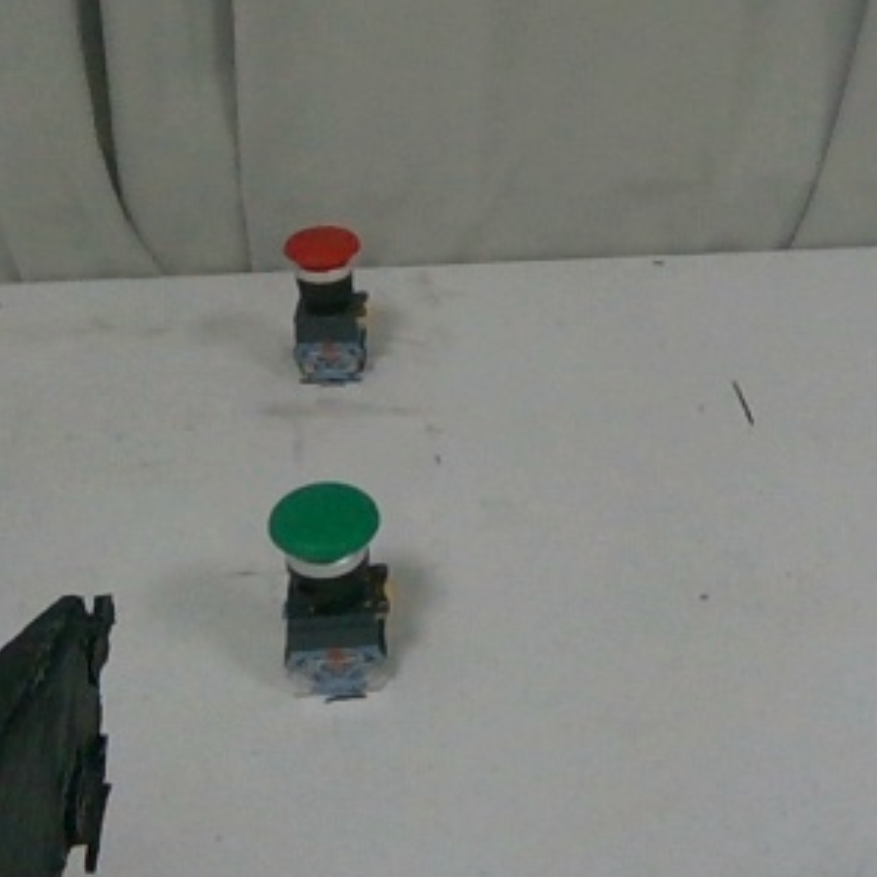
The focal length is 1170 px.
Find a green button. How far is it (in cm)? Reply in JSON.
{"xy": [327, 523], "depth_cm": 39.5}
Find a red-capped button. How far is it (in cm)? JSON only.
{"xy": [321, 250], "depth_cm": 57.6}
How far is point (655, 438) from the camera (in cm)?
55.6
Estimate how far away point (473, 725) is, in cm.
41.1
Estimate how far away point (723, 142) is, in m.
0.67
